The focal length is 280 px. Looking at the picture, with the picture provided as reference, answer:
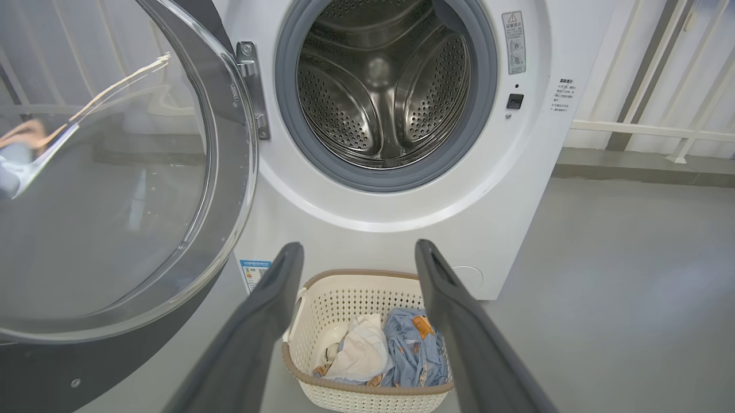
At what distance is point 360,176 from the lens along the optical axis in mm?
495

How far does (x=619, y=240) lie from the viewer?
0.89 metres

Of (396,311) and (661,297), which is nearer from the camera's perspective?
(396,311)

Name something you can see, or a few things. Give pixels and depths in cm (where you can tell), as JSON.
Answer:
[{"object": "basket", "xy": [321, 315], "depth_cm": 56.4}, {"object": "open door", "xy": [115, 189]}]

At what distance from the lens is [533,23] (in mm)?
364

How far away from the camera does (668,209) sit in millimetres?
1052

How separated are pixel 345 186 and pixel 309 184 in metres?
0.06

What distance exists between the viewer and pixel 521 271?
2.466 ft

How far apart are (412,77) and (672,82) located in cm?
132.9

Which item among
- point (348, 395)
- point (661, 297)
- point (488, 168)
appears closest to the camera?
point (348, 395)

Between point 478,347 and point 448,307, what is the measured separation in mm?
14

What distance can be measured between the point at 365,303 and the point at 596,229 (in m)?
0.85

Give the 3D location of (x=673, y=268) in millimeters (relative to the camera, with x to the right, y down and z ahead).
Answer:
(881, 188, 776)

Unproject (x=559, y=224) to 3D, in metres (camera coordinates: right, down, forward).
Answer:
(0.645, 0.075, 0.951)

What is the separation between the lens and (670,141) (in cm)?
131.2

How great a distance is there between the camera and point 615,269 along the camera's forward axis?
0.77 metres

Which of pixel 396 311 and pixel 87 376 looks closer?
pixel 87 376

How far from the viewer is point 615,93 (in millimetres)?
1217
